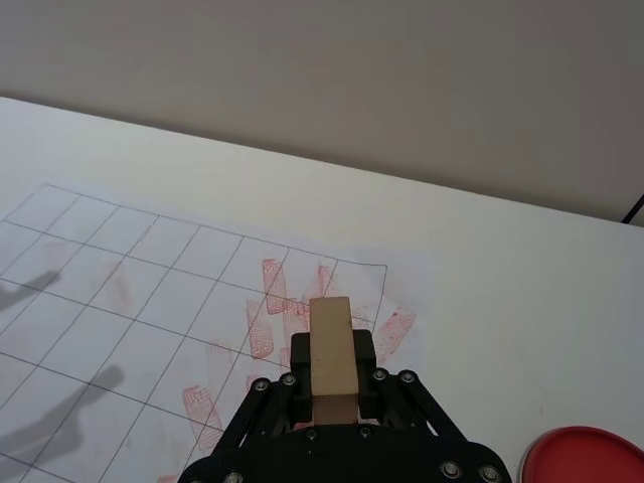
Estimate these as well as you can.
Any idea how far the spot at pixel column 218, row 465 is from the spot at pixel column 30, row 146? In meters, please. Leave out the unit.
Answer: 0.308
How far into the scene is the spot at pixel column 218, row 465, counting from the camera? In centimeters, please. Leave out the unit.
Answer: 10.2
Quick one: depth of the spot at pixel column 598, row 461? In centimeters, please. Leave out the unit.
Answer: 16.7
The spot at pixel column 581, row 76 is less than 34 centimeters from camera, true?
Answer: Yep.
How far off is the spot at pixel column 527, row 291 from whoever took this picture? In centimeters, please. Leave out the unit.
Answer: 22.7
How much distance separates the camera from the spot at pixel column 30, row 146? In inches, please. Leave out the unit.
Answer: 11.8
